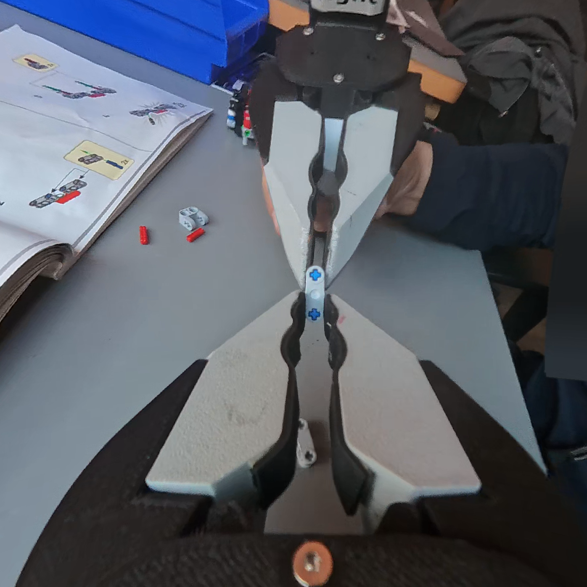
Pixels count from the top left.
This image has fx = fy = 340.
<question>Give the 3D distance separating the surface at (586, 501) and the surface at (529, 212). (in centimetres) No need to be exact.</question>
<answer>25 centimetres</answer>
<question>Can you measure the surface at (105, 264) to the surface at (142, 76)? (in centimetres) No need to be exact.</question>
<answer>29 centimetres</answer>
<question>What's the camera's distance to the surface at (231, 252)? (in centimetres) No need to be exact.</question>
<answer>26 centimetres</answer>
